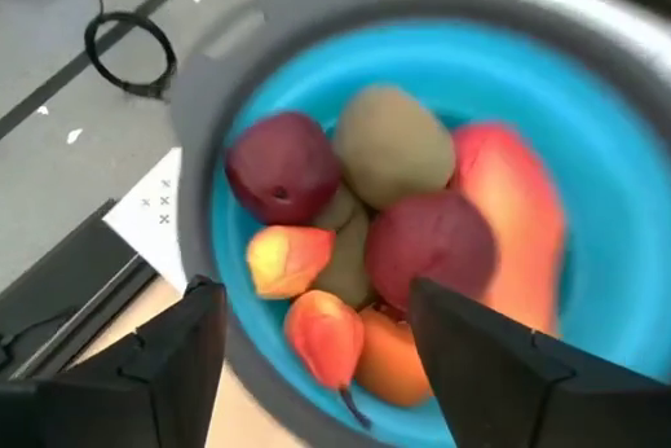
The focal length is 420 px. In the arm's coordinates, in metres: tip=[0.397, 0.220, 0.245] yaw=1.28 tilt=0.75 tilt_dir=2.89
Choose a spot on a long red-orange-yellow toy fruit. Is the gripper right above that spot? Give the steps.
Long red-orange-yellow toy fruit: at (290, 249)
Spot straight below the gripper: (310, 322)
Gap right in the image ≈ -0.006 m
Gap up in the image ≈ 0.025 m
Image right, in the arm's axes = (cos(yaw), sin(yaw)) = (cos(1.28), sin(1.28)) = (0.287, 0.958)
Image up, in the arm's axes = (-sin(yaw), cos(yaw)) = (-0.958, 0.287)
Move = gap right × image right + gap up × image up = -0.006 × (0.287, 0.958) + 0.025 × (-0.958, 0.287) = (-0.026, 0.001) m
Goal = tip + move = (0.397, 0.220) + (-0.026, 0.001) = (0.371, 0.221) m
Distance to move = √((-0.026)² + 0.001²) = 0.026 m
Lined up (within 0.02 m)? 0.026 ≥ 0.02, so no
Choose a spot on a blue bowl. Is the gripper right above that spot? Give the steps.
Blue bowl: at (482, 74)
Spot straight below the gripper: (310, 322)
Gap right in the image ≈ 0.087 m
Gap up in the image ≈ 0.117 m
Image right, in the arm's axes = (cos(yaw), sin(yaw)) = (cos(1.28), sin(1.28)) = (0.287, 0.958)
Image up, in the arm's axes = (-sin(yaw), cos(yaw)) = (-0.958, 0.287)
Move = gap right × image right + gap up × image up = 0.087 × (0.287, 0.958) + 0.117 × (-0.958, 0.287) = (-0.087, 0.117) m
Goal = tip + move = (0.397, 0.220) + (-0.087, 0.117) = (0.310, 0.337) m
Distance to move = √((-0.087)² + 0.117²) = 0.146 m
Lined up (within 0.02 m)? 0.146 ≥ 0.02, so no
